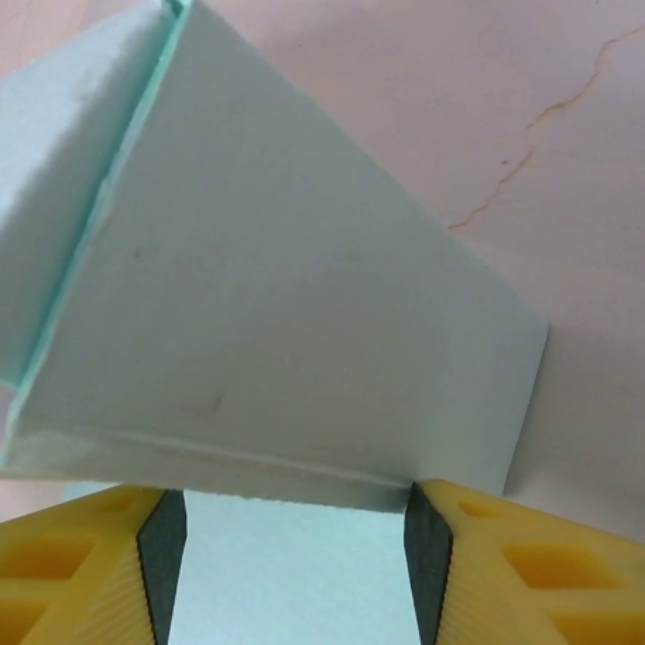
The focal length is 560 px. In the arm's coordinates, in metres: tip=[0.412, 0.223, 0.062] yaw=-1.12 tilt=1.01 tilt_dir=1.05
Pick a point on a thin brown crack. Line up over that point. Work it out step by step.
Thin brown crack: at (535, 126)
Where the gripper would land: (430, 499)
Offset right in the picture ≈ 0.035 m
Offset up in the picture ≈ 0.084 m
Picture right, in the arm's axes = (cos(yaw), sin(yaw)) = (cos(-1.12), sin(-1.12)) = (0.436, -0.900)
Picture up, in the arm's axes = (-sin(yaw), cos(yaw)) = (0.900, 0.436)
Move = offset right * picture right + offset up * picture up = 0.035 * (0.436, -0.900) + 0.084 * (0.900, 0.436) = (0.091, 0.005) m
New position = tip + move = (0.412, 0.223) + (0.091, 0.005) = (0.503, 0.228) m
Length of the move = sqrt(0.091^2 + 0.005^2) = 0.091 m
Already lined up (within 0.02 m)? 0.091 >= 0.02, so no
